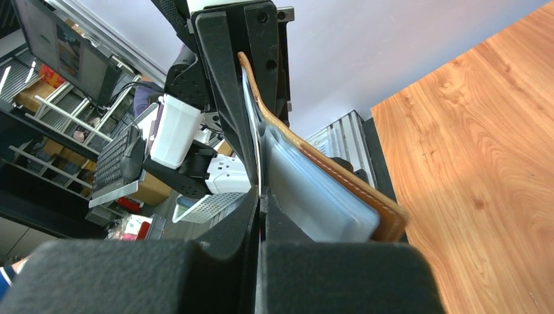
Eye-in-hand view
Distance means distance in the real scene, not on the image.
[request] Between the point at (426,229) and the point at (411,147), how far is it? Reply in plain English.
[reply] Just about 0.176m.
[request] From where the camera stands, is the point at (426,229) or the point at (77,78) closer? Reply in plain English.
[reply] The point at (426,229) sits closer.
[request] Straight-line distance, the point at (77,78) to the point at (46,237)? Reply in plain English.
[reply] They're about 3.636m apart.
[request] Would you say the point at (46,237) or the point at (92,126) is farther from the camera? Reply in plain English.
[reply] The point at (92,126) is farther.
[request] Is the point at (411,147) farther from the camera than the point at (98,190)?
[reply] nope
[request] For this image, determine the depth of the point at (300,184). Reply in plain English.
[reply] Roughly 0.135m.
